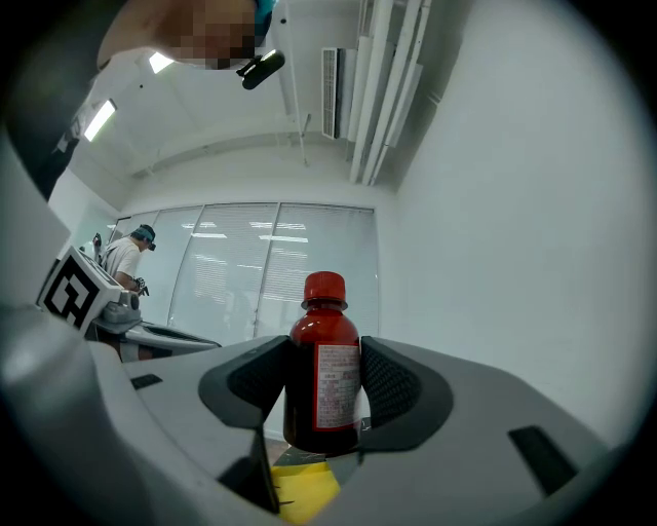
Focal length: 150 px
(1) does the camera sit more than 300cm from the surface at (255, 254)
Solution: Nope.
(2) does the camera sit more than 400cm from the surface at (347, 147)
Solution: Nope.
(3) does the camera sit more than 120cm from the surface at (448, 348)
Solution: Nope.
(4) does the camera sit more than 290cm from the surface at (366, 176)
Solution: Nope.
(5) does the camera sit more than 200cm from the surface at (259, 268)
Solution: Nope.
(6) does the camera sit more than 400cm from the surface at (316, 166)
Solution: Nope.
